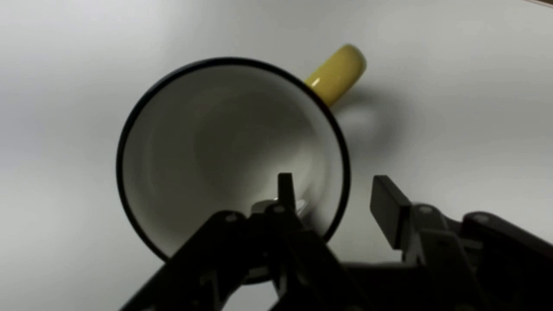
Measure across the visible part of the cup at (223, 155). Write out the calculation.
Actual size ≈ 10.1 cm
Edge pixels: (116, 168), (344, 141)
Size in pixels = √((344 - 116)² + (168 - 141)²) = 230 px
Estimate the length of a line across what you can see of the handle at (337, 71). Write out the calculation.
Actual size ≈ 1.9 cm
Edge pixels: (326, 60), (351, 86)
Size in pixels = √((351 - 326)² + (86 - 60)²) = 36 px
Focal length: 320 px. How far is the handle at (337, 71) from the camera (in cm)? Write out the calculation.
Distance from the camera = focal length · actual size / size in pixels = 320 · 1.9 / 36 = 16.9 cm
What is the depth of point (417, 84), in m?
0.22
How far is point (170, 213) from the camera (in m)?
0.16
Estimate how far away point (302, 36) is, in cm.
21.4
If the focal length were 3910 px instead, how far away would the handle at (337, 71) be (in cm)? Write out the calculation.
Distance from the camera = focal length · actual size / size in pixels = 3910 · 1.9 / 36 = 206.4 cm
